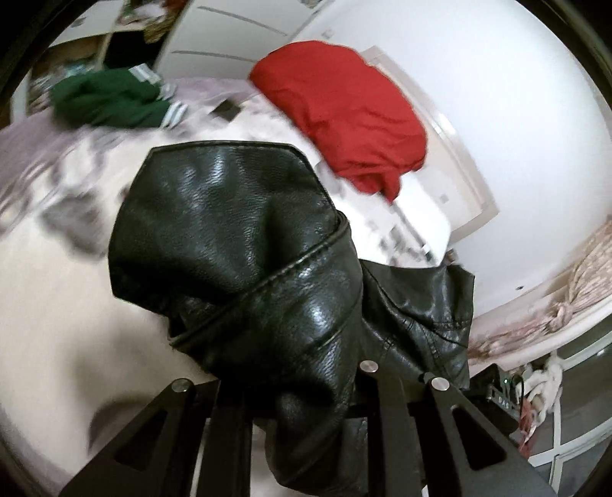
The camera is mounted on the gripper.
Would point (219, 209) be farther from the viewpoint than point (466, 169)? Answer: No.
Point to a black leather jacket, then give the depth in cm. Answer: (249, 245), 6.9cm
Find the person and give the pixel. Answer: This image doesn't seem to have a person in it.
